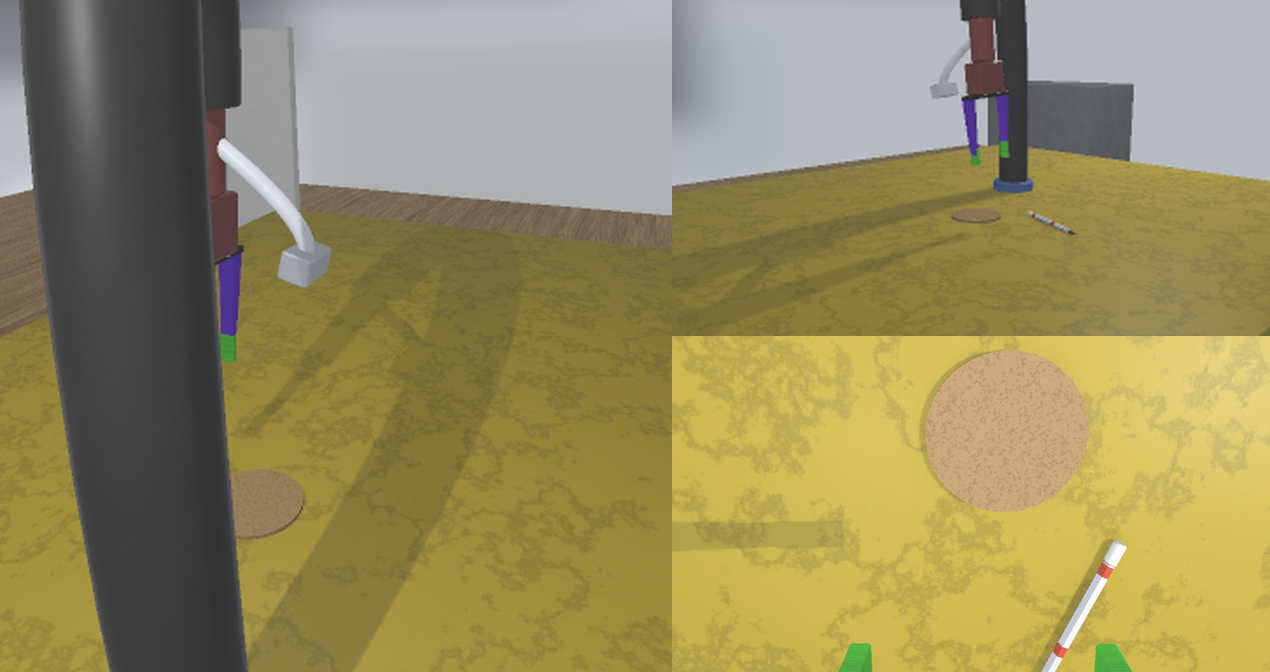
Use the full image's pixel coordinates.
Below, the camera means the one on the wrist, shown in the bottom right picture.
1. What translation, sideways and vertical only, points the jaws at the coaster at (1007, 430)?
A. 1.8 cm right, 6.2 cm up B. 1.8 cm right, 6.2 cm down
A. 1.8 cm right, 6.2 cm up
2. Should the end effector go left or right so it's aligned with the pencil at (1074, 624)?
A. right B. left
A. right
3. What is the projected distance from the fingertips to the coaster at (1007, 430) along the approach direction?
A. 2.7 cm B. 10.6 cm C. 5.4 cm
B. 10.6 cm
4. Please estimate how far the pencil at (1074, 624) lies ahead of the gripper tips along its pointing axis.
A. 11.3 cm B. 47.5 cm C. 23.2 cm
A. 11.3 cm
